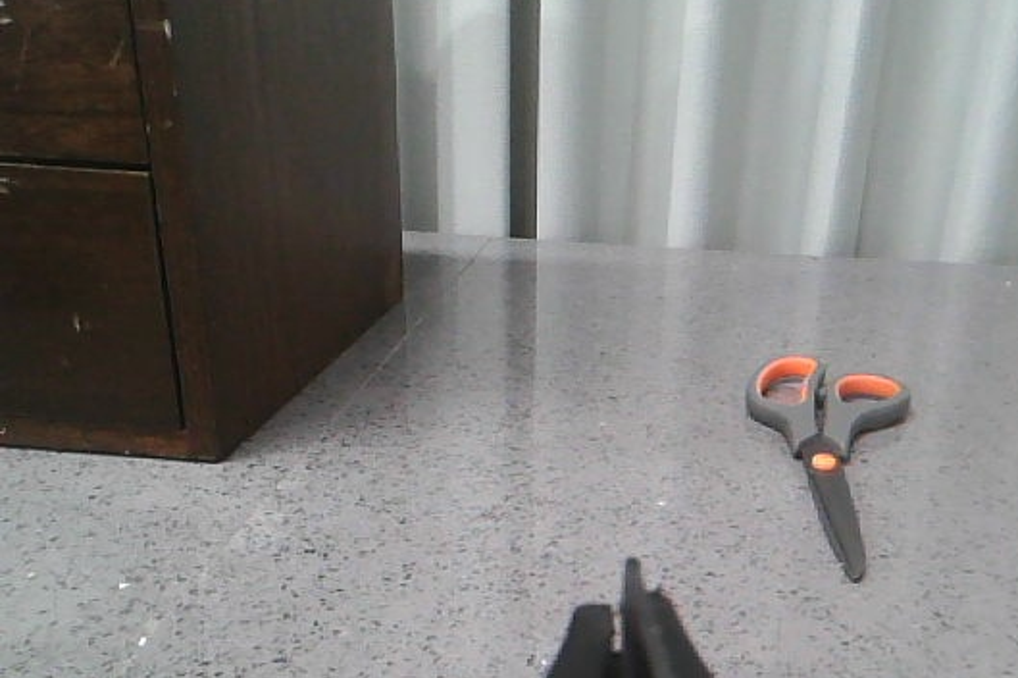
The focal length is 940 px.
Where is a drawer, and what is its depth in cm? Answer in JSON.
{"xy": [83, 305], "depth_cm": 35.2}
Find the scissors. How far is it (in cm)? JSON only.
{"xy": [789, 395], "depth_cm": 47.9}
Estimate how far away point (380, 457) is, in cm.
39.1
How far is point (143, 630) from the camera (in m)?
0.278
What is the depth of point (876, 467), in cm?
40.9
